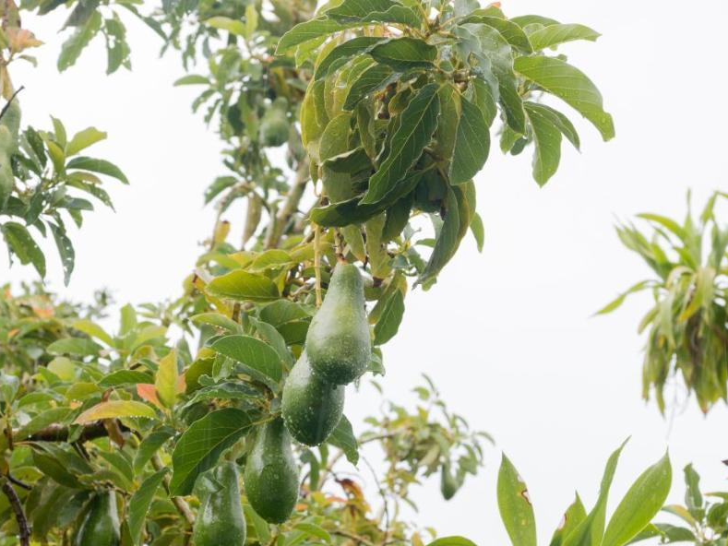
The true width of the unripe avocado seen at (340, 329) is 0.06 metres.
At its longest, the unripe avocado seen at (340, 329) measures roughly 0.12 metres.
